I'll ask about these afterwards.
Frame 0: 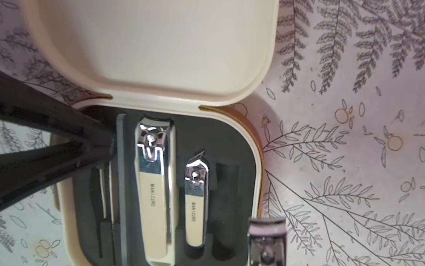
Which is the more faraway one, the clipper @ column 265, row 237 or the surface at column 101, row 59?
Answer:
surface at column 101, row 59
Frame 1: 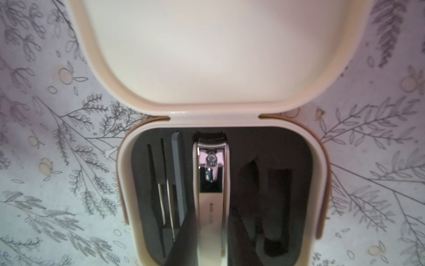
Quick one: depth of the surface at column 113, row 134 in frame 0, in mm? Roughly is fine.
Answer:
144
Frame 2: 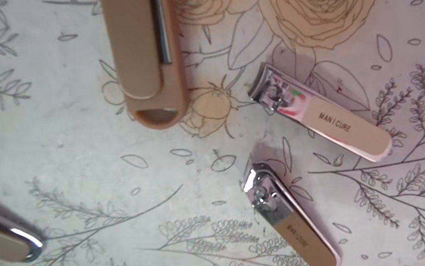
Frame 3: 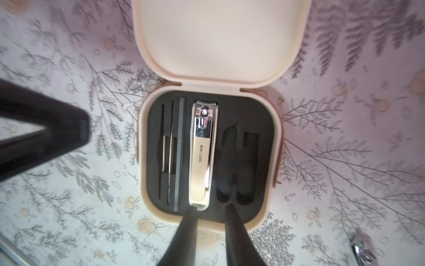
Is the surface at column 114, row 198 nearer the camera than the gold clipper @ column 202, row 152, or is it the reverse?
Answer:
gold clipper @ column 202, row 152
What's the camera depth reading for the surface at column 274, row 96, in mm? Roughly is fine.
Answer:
120
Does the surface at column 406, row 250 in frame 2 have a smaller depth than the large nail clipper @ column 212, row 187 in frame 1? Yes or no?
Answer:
No.
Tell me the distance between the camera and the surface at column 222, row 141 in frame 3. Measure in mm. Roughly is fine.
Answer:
120
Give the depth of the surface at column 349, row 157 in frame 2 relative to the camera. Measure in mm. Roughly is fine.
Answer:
124
